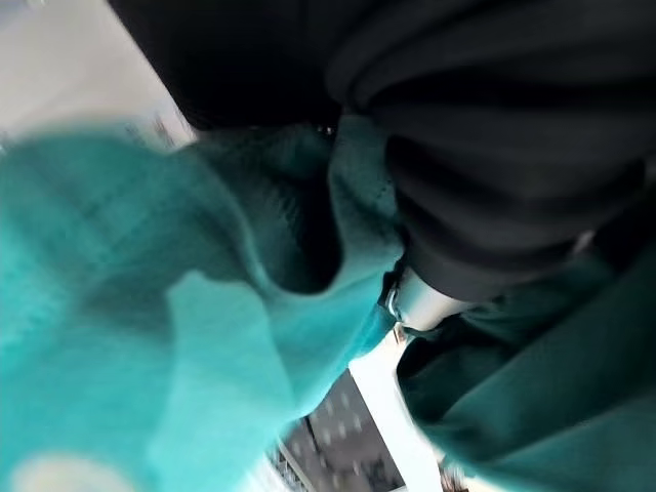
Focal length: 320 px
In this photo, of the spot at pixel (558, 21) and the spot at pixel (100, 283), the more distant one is the spot at pixel (100, 283).
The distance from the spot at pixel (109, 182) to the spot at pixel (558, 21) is 8.5 centimeters.
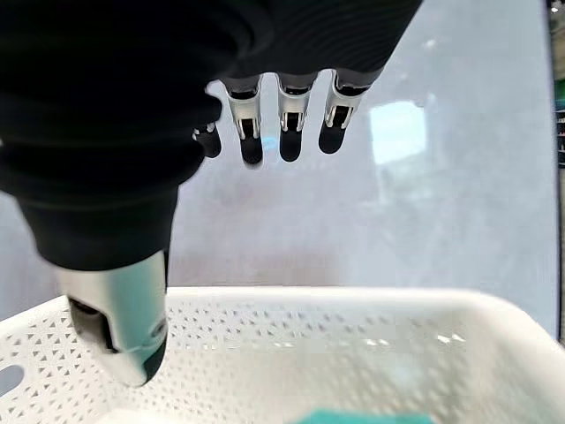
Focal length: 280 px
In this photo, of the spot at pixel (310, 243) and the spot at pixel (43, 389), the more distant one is the spot at pixel (310, 243).
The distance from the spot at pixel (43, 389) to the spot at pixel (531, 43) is 66.8 centimeters.
